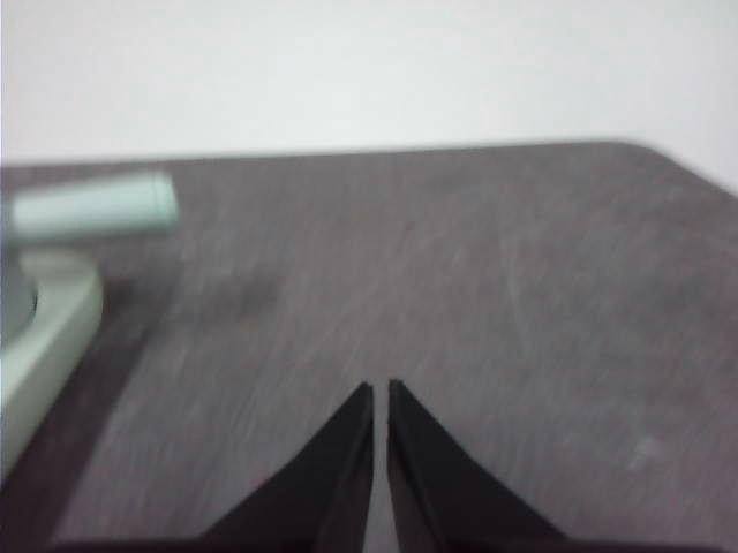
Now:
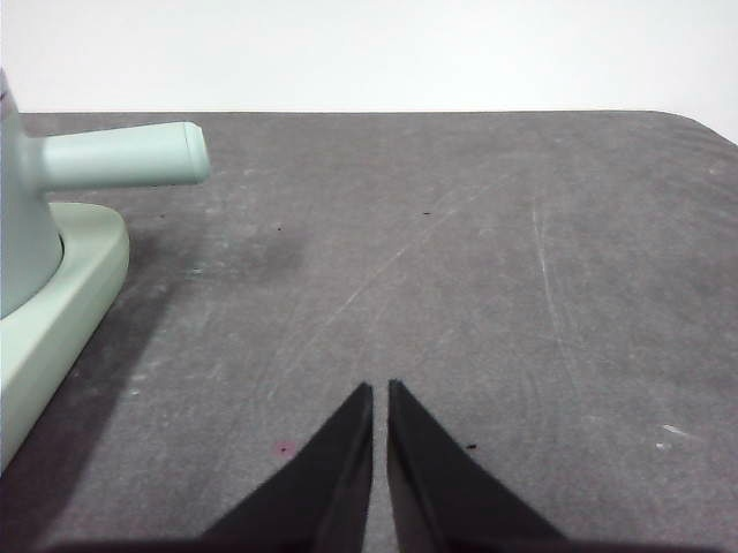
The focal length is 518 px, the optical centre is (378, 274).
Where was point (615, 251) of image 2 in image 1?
[581, 276]
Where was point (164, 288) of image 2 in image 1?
[139, 332]
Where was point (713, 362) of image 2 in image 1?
[679, 378]
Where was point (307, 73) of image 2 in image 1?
[278, 117]
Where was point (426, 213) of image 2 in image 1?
[398, 247]
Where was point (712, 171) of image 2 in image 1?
[669, 196]
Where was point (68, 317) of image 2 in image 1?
[43, 364]
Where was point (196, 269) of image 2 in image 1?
[172, 311]
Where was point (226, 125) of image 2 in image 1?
[198, 170]
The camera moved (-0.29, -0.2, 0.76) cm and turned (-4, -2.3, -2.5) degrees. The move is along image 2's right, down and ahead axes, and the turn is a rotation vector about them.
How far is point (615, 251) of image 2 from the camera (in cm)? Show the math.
In image 1: (581, 276)
Lens distortion: small
Corrected for the turn = (581, 276) rotated by (4, 2.3, 2.5) degrees = (606, 249)
Parallax in x = 606 - 615 = -9 px, too small to triangulate
Estimated depth ≈ 40.1 cm
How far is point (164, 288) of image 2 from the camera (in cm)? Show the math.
In image 1: (139, 332)
Lens distortion: small
Corrected for the turn = (139, 332) rotated by (4, 2.3, 2.5) degrees = (163, 285)
Parallax in y = 285 - 288 = -3 px, too small to triangulate
Estimated depth ≈ 35.3 cm
